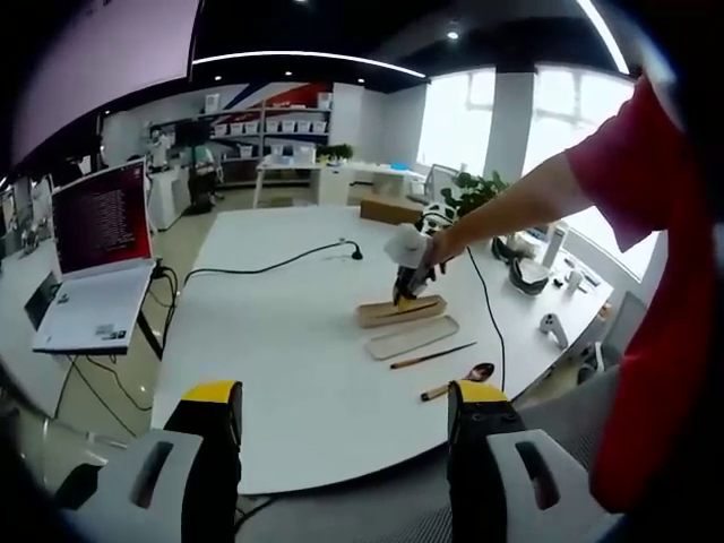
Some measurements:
Question: closest to cam between pixel (320, 130) and pixel (432, 218)?
Answer: pixel (432, 218)

Question: Camera distance of pixel (496, 174)?
Answer: 90.2 cm

Question: Looking at this photo, would you say pixel (247, 419) is nearer to the camera than pixel (210, 313)? (yes/no)
Answer: yes

Question: Work out how far pixel (203, 234) is from the camera's viewpoint.
Answer: 271.2 cm

